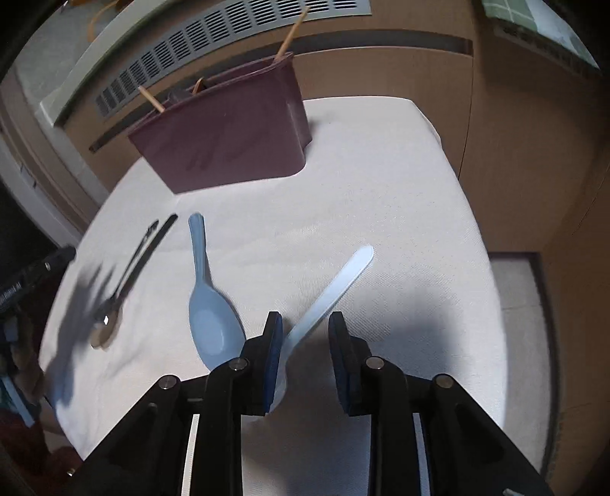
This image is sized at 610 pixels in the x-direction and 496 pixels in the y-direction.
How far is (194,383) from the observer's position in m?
0.067

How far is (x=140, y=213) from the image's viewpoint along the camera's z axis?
0.264 m

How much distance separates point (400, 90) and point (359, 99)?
6.9 centimetres

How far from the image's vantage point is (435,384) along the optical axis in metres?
0.061

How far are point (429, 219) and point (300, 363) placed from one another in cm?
12.8

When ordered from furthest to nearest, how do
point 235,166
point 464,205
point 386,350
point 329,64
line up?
1. point 329,64
2. point 235,166
3. point 464,205
4. point 386,350

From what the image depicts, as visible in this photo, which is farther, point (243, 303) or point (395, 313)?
point (243, 303)

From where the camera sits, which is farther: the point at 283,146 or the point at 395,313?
the point at 283,146

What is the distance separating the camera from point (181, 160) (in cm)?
20.8

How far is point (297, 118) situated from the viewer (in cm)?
19.0

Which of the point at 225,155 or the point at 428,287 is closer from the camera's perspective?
the point at 428,287

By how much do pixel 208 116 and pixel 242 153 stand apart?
0.048 meters

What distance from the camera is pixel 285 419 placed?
103mm

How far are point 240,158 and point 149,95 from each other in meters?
0.191

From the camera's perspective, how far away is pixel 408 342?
0.111m

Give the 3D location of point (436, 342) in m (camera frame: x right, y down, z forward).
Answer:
(0.071, 0.045, 0.106)

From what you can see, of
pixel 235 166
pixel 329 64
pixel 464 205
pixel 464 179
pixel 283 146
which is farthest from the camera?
pixel 464 179

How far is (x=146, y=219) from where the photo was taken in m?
0.248

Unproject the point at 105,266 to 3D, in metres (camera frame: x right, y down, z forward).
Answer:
(-0.258, 0.009, 0.224)

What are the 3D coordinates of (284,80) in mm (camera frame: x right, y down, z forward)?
(-16, -144, 149)

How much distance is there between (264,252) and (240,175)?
10.0cm

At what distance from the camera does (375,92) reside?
28.3cm

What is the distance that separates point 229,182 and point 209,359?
17.9 cm
